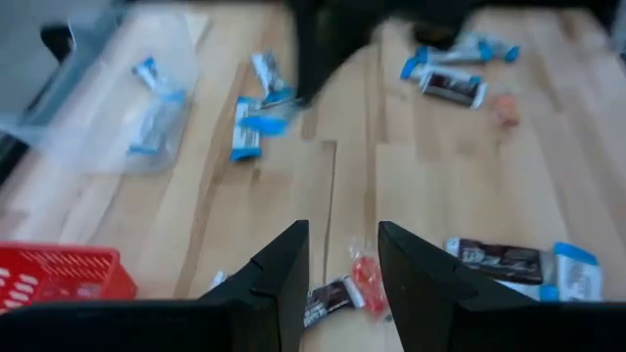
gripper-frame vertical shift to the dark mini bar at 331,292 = 0.121 m down
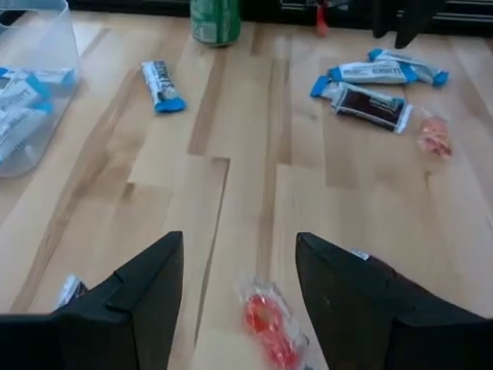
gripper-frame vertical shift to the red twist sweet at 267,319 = 0.098 m down
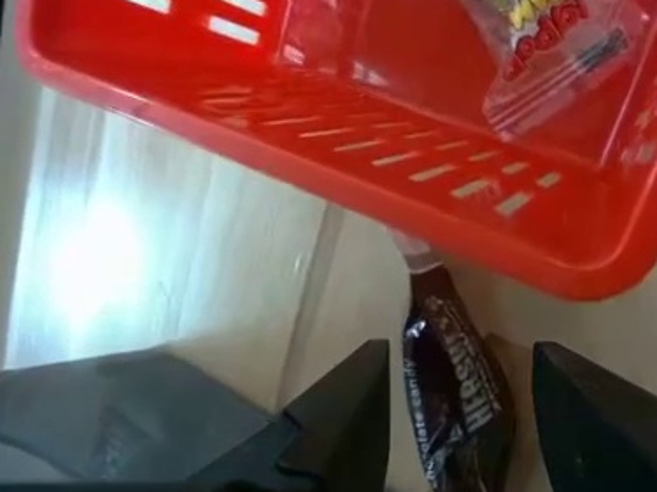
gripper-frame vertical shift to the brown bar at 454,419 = 0.017 m down
